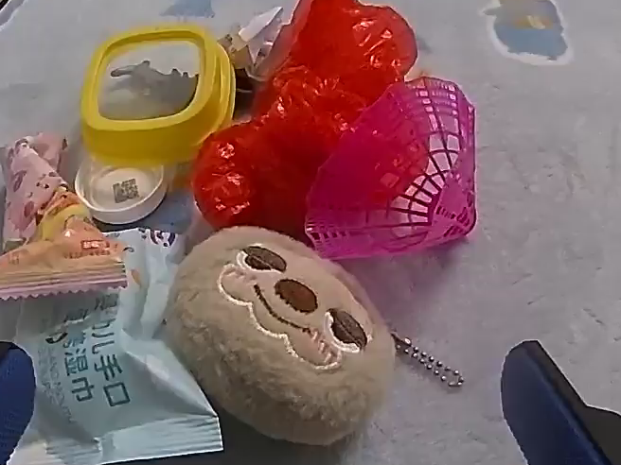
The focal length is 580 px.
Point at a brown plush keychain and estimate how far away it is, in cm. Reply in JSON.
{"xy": [280, 337], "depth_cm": 15.5}
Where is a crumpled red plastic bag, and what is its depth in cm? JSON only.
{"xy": [304, 115], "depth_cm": 19.9}
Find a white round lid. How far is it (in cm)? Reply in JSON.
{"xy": [124, 188], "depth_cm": 25.4}
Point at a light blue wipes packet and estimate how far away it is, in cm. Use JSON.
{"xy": [115, 389], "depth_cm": 15.3}
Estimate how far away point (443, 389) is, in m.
0.193
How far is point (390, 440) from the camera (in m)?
0.183
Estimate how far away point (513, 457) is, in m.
0.175
